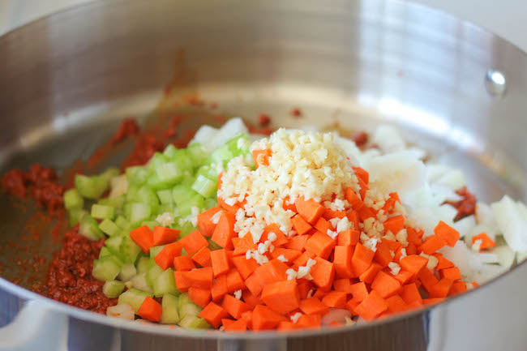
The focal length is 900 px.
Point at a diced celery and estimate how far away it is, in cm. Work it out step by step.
Position in the image: (134, 297)
Edge pixels: (118, 300), (153, 295)
Size in pixels = √((153 − 118)² + (300 − 295)²) = 35 px
True size ≈ 1.7 cm
Distance = focal length × true size / size in pixels = 900 × 1.7 / 35 = 43.7 cm
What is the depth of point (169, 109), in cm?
56.0
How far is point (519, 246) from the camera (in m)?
0.464
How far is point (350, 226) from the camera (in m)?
0.418
